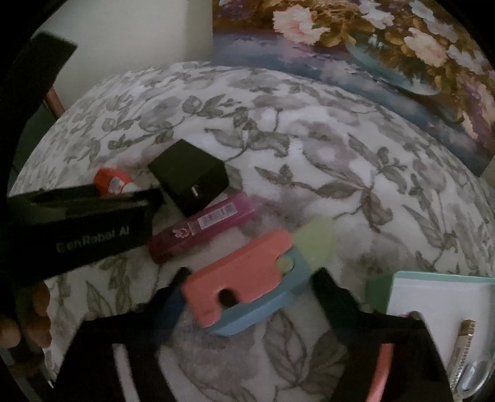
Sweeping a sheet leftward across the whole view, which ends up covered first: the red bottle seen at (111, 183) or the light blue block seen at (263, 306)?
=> the light blue block
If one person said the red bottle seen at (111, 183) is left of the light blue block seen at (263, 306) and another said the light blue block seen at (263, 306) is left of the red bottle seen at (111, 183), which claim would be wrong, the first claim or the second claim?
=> the second claim
